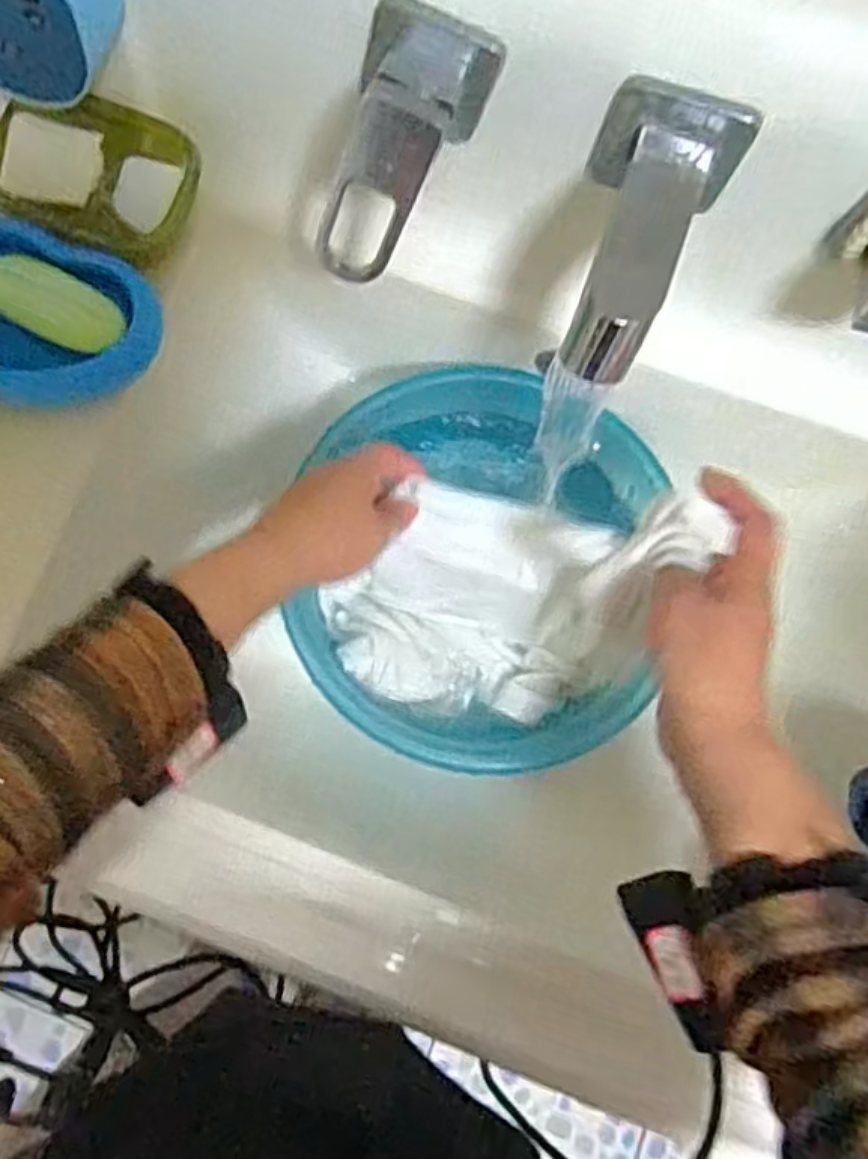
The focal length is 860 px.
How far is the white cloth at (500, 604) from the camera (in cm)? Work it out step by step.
Endpoints: (316, 596), (732, 525)
Actual size ≈ 24.7 cm
Size in pixels = √((732 − 316)² + (596 − 525)²) = 422 px
Distance = focal length × actual size ÷ size in pixels = 860 × 24.7 ÷ 422 = 50.3 cm
